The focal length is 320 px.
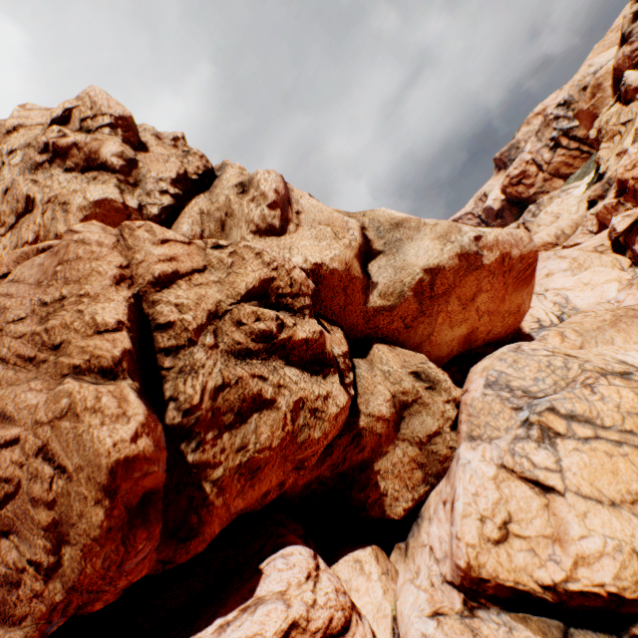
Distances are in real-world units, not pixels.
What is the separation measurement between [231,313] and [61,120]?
13.7m

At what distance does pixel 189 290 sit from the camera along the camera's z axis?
26.2ft

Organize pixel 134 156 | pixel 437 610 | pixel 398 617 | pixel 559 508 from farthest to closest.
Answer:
pixel 134 156, pixel 398 617, pixel 437 610, pixel 559 508

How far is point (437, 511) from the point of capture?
991cm

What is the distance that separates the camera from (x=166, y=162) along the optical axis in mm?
14336

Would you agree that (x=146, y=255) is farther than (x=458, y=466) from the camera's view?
No

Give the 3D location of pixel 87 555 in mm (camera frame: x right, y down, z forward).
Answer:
(-4234, 4326, 5828)

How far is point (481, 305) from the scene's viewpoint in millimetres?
11516

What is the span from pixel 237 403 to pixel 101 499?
307 cm

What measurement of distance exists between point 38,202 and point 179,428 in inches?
449

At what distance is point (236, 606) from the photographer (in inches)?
293

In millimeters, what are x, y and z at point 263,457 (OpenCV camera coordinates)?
(-1383, 3451, 7973)

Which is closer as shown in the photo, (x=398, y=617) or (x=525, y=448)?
(x=525, y=448)

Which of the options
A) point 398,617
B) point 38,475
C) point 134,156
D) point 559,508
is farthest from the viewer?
point 134,156

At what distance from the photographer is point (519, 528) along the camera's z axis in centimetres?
709

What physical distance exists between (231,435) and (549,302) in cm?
1566

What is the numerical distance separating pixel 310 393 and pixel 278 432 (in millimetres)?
1248

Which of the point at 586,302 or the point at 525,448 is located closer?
the point at 525,448

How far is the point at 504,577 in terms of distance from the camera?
6766 mm

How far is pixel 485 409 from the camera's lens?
9.33 m

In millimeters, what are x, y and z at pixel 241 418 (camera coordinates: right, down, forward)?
(-1905, 2446, 7867)

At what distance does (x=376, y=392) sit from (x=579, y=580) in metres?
5.94

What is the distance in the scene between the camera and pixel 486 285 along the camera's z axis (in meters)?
11.1
